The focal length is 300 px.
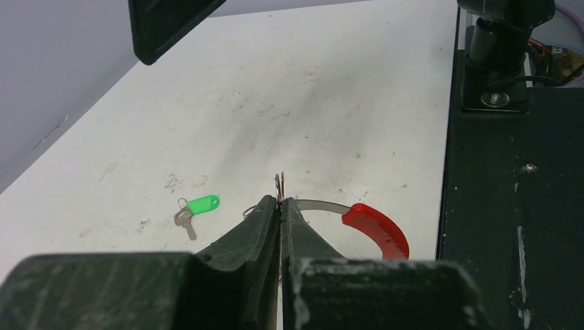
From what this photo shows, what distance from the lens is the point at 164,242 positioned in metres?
0.369

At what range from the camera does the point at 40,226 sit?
444 mm

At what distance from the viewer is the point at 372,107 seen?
0.425 meters

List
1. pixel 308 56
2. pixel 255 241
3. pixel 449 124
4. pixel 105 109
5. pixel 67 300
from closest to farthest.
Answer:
1. pixel 67 300
2. pixel 255 241
3. pixel 449 124
4. pixel 308 56
5. pixel 105 109

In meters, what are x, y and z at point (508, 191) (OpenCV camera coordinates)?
(0.221, 0.023, 0.299)

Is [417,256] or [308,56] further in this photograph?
[308,56]

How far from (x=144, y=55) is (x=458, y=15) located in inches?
21.19

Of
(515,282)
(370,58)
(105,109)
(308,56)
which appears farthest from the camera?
(105,109)

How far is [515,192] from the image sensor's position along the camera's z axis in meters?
0.296

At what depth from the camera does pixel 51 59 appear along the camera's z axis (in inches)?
23.81

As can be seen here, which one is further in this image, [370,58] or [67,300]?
[370,58]

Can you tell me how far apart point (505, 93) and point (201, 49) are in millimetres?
602

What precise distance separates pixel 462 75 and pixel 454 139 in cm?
12.1

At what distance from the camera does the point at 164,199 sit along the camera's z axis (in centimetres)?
41.4

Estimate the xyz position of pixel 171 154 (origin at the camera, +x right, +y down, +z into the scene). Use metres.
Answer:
(-0.190, -0.023, 0.474)

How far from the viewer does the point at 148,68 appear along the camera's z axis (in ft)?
2.291

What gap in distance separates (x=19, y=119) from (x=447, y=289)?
0.770m

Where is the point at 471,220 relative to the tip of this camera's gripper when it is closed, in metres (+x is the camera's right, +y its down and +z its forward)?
(0.183, 0.034, 0.141)

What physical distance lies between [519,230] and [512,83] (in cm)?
20.6

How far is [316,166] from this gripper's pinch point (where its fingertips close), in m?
0.238

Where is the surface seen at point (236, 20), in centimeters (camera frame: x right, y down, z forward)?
(-13.6, -37.2, 74.6)

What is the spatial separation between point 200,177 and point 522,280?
0.379 meters

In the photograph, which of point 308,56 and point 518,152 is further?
point 308,56

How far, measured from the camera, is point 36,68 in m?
0.582

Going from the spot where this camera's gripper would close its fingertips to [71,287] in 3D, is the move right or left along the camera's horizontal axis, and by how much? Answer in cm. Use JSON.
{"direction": "left", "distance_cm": 1.8}

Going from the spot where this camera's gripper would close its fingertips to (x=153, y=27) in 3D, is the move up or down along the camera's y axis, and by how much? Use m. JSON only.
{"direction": "up", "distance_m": 0.107}

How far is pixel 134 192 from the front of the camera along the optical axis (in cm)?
44.0
